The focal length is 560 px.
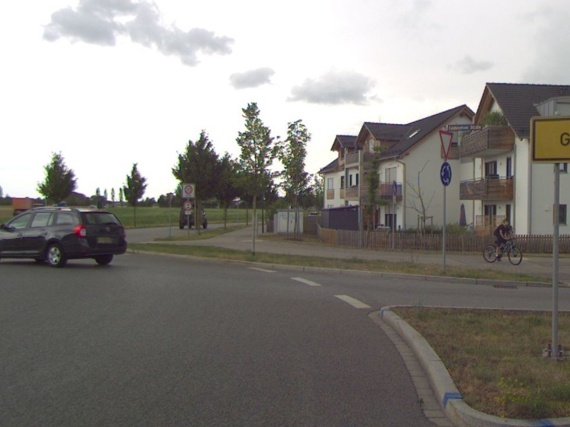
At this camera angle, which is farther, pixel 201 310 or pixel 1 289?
pixel 1 289

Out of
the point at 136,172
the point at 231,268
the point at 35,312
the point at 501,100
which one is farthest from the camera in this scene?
the point at 136,172

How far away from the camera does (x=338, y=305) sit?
8.61 meters

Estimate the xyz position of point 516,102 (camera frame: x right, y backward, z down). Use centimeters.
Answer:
(1424, -3311, -658)

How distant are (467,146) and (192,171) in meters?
18.2

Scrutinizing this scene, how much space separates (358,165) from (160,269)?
35083 mm

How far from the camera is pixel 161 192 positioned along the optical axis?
37033mm

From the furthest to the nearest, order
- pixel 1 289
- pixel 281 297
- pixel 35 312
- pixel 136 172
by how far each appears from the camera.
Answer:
pixel 136 172 → pixel 1 289 → pixel 281 297 → pixel 35 312

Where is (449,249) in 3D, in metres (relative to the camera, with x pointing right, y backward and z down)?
(6.69, -22.11, 1.41)

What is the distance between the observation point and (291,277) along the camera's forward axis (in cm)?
1215

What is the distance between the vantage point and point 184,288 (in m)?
10.6

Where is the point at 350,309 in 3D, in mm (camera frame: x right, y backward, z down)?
(976, -8302, 1369)

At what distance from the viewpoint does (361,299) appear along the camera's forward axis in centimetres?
927

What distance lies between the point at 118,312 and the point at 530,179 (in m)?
28.1

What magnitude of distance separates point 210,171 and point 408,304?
101 ft

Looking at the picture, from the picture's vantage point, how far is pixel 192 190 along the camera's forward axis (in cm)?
3702

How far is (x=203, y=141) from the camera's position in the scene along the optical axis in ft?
127

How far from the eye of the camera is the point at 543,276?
12806mm

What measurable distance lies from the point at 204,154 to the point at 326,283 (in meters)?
28.7

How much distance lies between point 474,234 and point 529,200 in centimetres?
625

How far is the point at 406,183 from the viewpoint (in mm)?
42949

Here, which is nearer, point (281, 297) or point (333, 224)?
point (281, 297)

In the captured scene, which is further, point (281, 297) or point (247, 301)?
point (281, 297)
